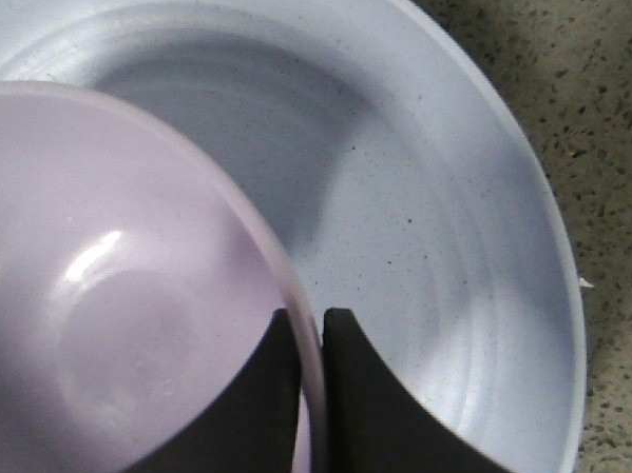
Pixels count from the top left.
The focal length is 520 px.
Between the point at (x=361, y=94) and the point at (x=188, y=449), the object deeper in the scene is the point at (x=361, y=94).
From the camera's viewpoint, the closer of the point at (x=467, y=177) and the point at (x=233, y=422) is the point at (x=233, y=422).
Measured point to point, the point at (x=361, y=94) and the point at (x=358, y=133) are 10 mm apart.
In terms of distance to the camera, between the point at (x=370, y=465) and the point at (x=358, y=133) the larger belongs to the point at (x=358, y=133).
A string stretched from the point at (x=233, y=422) to the point at (x=467, y=177) would measure 84 mm.
As the crow flies, the point at (x=370, y=465) to the point at (x=188, y=449) is 23 mm.
The estimated depth of the point at (x=352, y=236) from the camera is 147 mm.
